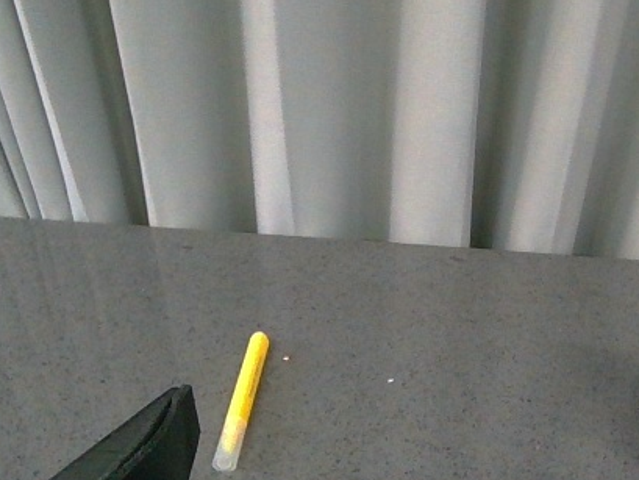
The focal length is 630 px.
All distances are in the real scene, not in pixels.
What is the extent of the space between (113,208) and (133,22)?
0.230m

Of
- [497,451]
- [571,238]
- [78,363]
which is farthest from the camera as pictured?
[571,238]

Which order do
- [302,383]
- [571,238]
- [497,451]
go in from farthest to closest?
[571,238] → [302,383] → [497,451]

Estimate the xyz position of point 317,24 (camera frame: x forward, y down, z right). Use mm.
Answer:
(583, -195, 0)

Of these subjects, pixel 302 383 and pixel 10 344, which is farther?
pixel 10 344

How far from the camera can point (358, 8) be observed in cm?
59.2

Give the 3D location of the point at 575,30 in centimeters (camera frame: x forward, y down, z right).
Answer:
(54.0, -18.5, 22.6)

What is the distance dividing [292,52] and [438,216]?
0.219 m

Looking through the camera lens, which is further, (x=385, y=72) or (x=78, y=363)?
(x=385, y=72)

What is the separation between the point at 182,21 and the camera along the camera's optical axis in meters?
0.616

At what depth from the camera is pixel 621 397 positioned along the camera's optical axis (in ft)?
1.482

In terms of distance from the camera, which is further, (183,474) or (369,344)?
(369,344)

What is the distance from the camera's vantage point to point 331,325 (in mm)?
546

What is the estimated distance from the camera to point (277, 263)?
0.650 m

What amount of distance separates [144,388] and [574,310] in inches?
15.02

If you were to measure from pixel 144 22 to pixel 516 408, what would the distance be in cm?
47.1

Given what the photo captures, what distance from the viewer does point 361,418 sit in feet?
1.454

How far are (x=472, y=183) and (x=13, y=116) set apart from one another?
1.532ft

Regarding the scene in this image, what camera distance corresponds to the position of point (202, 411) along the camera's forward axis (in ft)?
1.490

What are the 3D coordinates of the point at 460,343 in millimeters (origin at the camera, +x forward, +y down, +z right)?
(518, 88, 120)

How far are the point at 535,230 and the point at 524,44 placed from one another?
18.9 cm

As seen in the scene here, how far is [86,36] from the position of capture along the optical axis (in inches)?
25.63

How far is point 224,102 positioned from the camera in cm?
67.3
